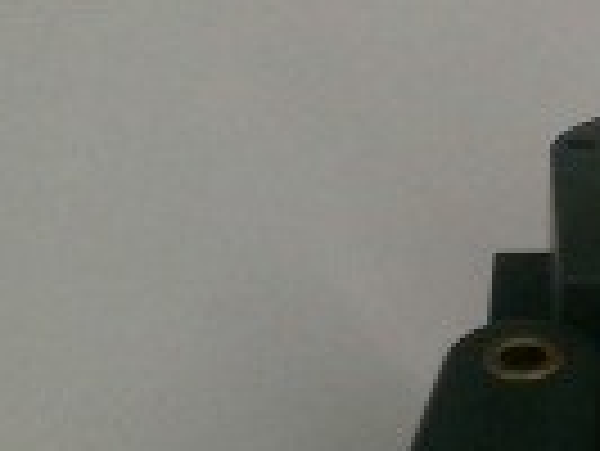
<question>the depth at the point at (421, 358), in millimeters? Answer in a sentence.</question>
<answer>The point at (421, 358) appears at a camera distance of 144 millimetres.</answer>
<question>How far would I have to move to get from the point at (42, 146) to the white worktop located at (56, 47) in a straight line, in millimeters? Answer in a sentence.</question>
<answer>The white worktop located at (56, 47) lies at a distance from the point at (42, 146) of about 21 millimetres.</answer>
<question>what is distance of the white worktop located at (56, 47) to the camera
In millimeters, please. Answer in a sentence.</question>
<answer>The white worktop located at (56, 47) is at a depth of 180 millimetres.</answer>
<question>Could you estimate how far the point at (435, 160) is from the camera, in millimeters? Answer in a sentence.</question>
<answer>The distance between the lens and the point at (435, 160) is 162 millimetres.</answer>
